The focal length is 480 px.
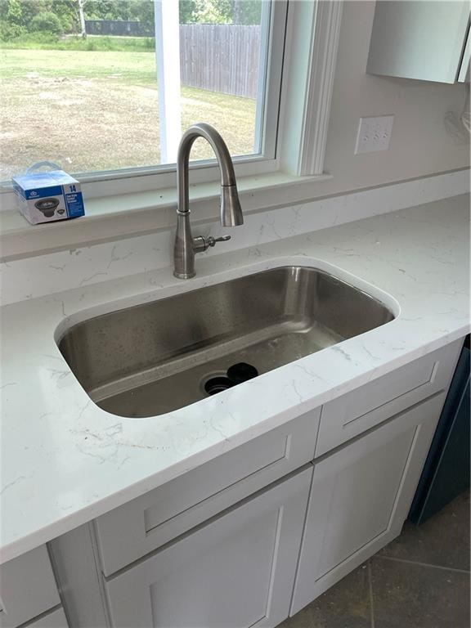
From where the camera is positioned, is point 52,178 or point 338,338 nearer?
point 52,178

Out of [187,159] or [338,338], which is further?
[338,338]

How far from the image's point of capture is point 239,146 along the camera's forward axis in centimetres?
136

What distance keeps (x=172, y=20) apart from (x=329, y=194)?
638 millimetres

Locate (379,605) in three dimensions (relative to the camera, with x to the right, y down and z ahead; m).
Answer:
(0.41, 0.84, 1.40)

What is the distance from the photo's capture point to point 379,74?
1368mm

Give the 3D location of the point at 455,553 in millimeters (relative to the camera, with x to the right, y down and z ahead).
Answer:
(703, 763, 1547)

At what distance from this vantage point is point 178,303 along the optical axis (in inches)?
46.1

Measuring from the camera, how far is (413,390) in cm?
110

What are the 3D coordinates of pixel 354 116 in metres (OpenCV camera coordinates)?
(0.35, -0.58, 1.42)

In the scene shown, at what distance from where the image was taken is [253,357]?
1.26m

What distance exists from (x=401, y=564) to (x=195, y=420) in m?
1.13

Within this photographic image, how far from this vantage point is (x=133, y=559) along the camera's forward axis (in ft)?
2.51

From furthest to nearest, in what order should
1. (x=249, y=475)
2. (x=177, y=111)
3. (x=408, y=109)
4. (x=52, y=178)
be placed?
(x=408, y=109), (x=177, y=111), (x=52, y=178), (x=249, y=475)

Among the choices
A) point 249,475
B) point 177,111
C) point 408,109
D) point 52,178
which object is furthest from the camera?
point 408,109

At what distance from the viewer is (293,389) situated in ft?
2.70

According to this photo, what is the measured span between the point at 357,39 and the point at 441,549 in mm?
1548

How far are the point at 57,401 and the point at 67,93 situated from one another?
2.22ft

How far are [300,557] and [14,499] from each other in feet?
2.43

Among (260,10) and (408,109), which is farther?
(408,109)

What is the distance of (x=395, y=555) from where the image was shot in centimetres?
152

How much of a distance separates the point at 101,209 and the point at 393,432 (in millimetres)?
835

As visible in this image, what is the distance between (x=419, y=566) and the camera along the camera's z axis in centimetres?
150
